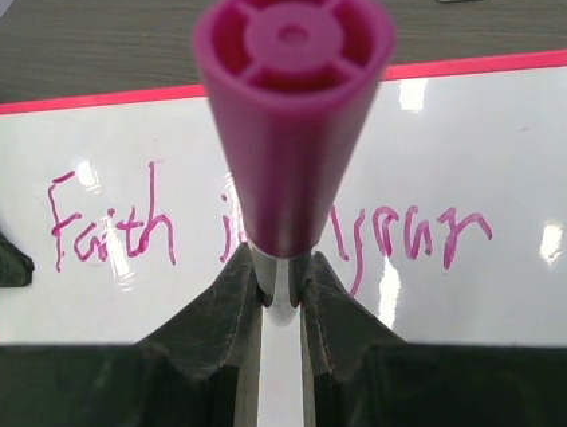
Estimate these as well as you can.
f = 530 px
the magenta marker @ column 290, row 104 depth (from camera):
4.0 cm
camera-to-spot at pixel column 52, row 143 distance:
28.0 cm
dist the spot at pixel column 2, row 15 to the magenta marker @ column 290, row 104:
88.1 cm
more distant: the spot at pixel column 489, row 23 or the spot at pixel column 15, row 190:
The spot at pixel column 489, row 23
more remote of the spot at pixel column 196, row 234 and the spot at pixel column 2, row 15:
The spot at pixel column 2, row 15
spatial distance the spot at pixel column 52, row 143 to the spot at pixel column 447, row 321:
21.7 cm
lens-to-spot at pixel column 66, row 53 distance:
61.0 cm
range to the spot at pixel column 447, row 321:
21.0 cm
